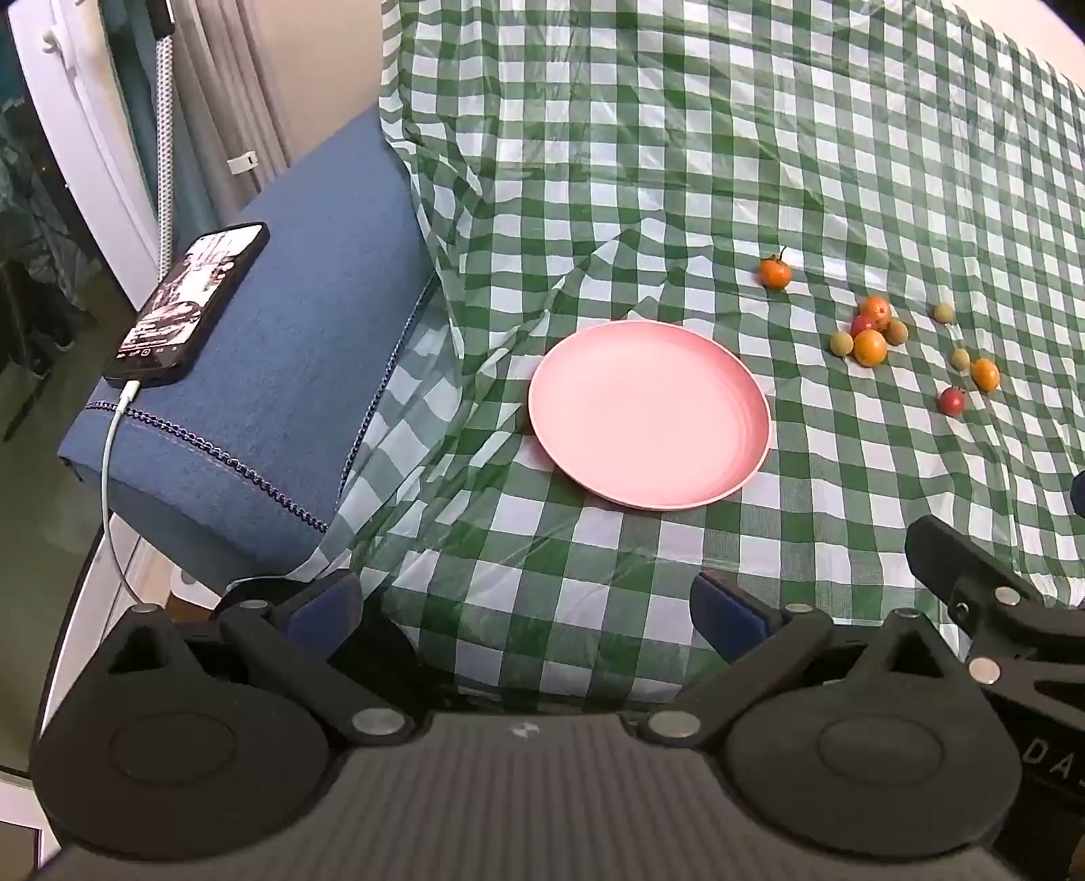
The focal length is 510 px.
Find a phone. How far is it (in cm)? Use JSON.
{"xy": [175, 322], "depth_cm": 25.8}
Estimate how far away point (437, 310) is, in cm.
47.0
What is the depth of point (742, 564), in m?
0.335
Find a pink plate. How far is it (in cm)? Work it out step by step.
Position in the image: (649, 414)
Endpoints: (529, 391), (769, 439)
Size in the image = sqrt((769 - 529)**2 + (439 - 391)**2) = 245 px
Physical size ~ 19.8 cm
Depth = focal length * physical size / size in the image = 510 * 19.8 / 245 = 41.2 cm
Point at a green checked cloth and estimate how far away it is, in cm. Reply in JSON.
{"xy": [604, 160], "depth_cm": 55.8}
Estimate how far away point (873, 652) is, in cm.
6.9
